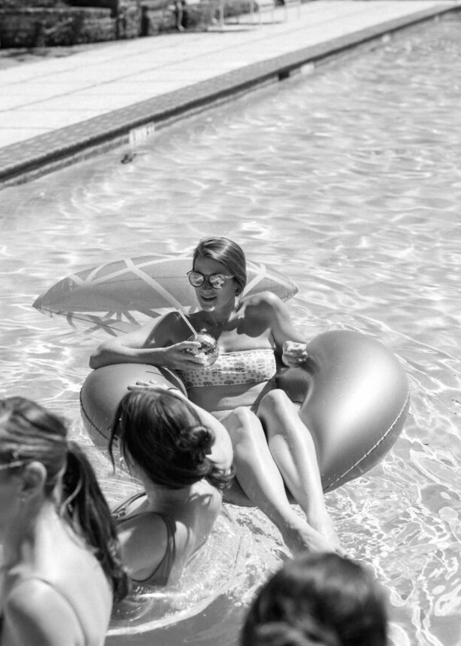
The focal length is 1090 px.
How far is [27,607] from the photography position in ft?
5.84

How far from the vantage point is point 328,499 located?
375 cm

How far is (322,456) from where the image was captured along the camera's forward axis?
3485mm

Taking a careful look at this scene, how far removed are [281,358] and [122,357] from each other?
60 centimetres

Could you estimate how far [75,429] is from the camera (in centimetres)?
427

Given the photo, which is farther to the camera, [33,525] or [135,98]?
[135,98]

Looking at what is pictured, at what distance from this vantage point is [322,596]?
134cm

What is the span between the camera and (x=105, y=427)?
3.56 m

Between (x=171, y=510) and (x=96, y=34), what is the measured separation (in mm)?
13024

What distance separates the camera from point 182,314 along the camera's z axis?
390 cm

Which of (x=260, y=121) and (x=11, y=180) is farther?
(x=260, y=121)

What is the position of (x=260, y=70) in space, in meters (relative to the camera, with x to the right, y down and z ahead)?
(0.33, -2.81, 12.10)

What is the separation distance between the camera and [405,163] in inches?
351

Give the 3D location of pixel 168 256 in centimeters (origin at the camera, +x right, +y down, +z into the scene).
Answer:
(-29, -31, 505)

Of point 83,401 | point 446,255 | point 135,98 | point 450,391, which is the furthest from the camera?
point 135,98

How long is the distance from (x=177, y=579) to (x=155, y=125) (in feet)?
23.5

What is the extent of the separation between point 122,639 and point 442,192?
572 cm

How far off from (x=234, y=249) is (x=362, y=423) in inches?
28.4

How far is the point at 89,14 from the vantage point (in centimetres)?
1466

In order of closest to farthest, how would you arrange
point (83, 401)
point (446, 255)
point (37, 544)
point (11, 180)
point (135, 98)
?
1. point (37, 544)
2. point (83, 401)
3. point (446, 255)
4. point (11, 180)
5. point (135, 98)

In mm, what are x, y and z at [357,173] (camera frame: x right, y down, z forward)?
(1001, -1182, 8593)

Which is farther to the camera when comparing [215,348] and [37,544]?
[215,348]

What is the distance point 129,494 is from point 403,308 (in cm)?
241
